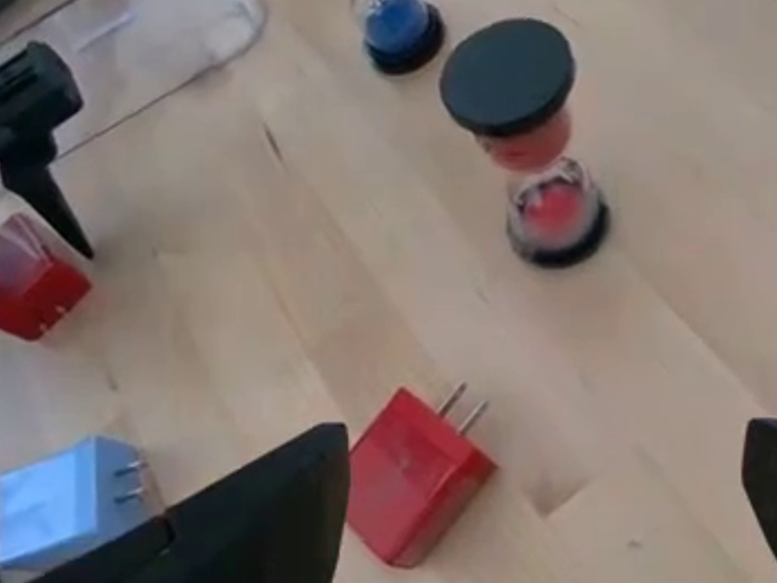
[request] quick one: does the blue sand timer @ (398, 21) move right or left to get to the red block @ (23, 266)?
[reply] left
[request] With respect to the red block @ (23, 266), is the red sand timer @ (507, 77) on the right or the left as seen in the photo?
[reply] right
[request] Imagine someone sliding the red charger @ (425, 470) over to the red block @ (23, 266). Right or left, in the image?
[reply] left
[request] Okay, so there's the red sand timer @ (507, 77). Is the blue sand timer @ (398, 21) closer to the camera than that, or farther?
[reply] farther
